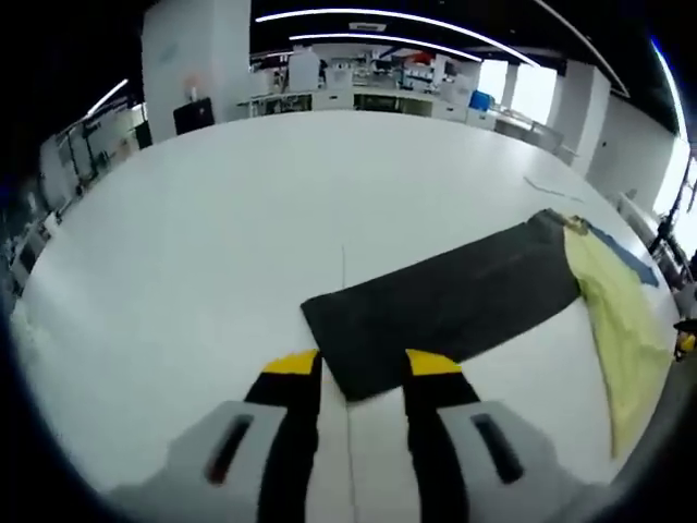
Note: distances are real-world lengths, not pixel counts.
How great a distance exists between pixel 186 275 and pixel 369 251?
0.647 ft

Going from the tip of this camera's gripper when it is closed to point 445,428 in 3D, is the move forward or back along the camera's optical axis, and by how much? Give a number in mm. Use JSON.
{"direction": "back", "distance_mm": 74}

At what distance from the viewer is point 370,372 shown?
0.473 feet

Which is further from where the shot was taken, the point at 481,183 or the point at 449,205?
the point at 481,183

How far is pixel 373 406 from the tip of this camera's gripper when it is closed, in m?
0.050

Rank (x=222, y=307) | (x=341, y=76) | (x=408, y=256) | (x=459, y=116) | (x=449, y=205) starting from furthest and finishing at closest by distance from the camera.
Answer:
(x=459, y=116)
(x=341, y=76)
(x=449, y=205)
(x=408, y=256)
(x=222, y=307)

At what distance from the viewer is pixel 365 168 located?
0.372 metres

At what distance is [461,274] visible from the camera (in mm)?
212

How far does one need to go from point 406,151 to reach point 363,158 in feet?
0.381

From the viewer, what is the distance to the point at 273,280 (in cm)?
19.7

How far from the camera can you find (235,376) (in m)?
0.131

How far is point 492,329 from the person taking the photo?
0.551ft

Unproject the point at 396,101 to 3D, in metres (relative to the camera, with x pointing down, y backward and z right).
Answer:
(-2.187, -2.707, 0.542)

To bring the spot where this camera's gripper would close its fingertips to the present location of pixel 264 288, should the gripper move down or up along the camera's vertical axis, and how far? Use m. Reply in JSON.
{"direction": "up", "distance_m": 0.022}

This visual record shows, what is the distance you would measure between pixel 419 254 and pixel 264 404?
200 millimetres

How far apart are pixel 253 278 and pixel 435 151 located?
1.558 feet

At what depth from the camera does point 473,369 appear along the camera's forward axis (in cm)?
14.4

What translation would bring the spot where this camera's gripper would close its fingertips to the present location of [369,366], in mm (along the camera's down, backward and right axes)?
(27, -23, 10)

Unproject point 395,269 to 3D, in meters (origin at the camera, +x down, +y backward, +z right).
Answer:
(0.013, -0.214, 0.035)

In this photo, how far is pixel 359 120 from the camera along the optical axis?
67.4 centimetres

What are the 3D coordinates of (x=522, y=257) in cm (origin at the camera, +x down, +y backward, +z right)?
(0.3, -23.4, 20.3)

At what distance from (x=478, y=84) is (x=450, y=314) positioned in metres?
7.630

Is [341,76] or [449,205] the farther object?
[341,76]

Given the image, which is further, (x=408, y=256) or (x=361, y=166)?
(x=361, y=166)

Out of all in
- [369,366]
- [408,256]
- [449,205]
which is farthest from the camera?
[449,205]

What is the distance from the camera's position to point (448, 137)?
0.605 metres

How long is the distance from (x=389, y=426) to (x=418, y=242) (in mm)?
183
